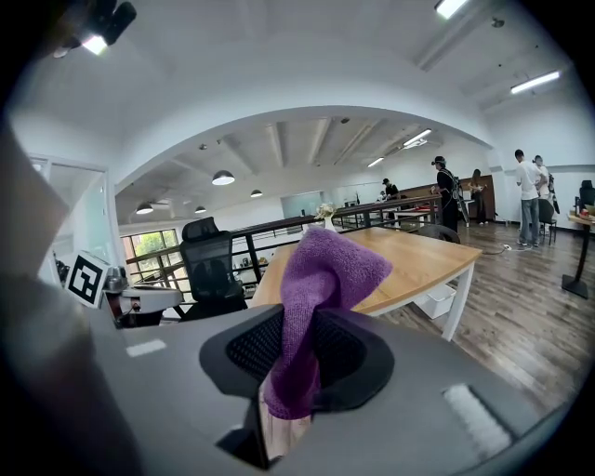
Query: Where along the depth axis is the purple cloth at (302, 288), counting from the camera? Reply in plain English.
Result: About 3.9 inches from the camera.
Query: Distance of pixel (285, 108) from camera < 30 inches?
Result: No.
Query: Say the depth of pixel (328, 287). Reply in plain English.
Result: Roughly 3.9 inches.
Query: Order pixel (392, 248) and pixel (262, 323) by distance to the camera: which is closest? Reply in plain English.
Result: pixel (262, 323)
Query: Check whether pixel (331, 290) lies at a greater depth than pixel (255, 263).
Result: No.
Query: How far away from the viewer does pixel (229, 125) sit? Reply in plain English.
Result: The depth is 47.9 inches.
